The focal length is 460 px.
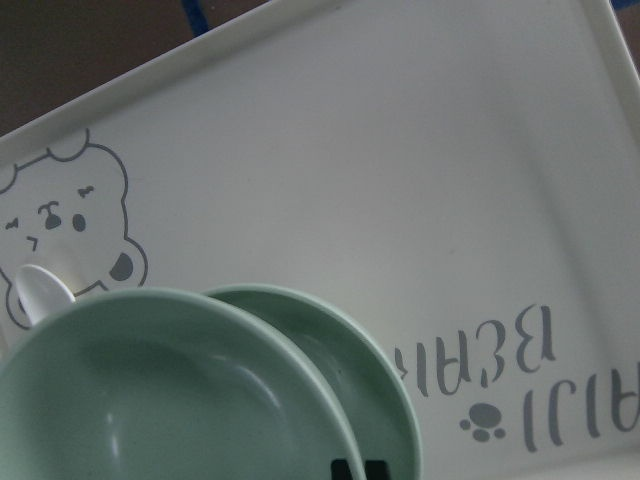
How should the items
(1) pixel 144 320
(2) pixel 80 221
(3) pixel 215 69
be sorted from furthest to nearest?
(2) pixel 80 221 > (3) pixel 215 69 > (1) pixel 144 320

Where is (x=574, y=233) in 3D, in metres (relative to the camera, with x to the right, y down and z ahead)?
(0.116, -0.002, 0.212)

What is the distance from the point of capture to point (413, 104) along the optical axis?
22.6 cm

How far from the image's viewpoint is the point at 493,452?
0.223 m

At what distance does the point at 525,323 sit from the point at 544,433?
0.053 metres

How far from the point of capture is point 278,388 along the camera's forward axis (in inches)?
7.26

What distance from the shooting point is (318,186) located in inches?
9.36

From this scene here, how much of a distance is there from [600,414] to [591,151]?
0.396 feet

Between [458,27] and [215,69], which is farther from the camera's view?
[215,69]

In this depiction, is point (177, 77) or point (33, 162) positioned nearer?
point (177, 77)

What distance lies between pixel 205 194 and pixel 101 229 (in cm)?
6.8

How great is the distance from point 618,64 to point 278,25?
162 mm

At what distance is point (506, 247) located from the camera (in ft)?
0.716

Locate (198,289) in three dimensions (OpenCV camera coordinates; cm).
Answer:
(-6.7, 2.8, 25.4)

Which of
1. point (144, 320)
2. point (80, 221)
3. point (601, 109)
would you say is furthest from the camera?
point (80, 221)

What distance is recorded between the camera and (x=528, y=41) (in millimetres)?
213

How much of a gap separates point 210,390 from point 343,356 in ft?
0.238

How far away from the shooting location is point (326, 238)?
0.238 m

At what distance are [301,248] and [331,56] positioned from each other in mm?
99

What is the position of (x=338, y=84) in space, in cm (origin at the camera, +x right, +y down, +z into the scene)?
(0.9, -7.8, 23.4)

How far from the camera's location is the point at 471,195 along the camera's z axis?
22.1cm

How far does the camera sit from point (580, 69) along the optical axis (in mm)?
209

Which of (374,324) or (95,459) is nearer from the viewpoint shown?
(95,459)
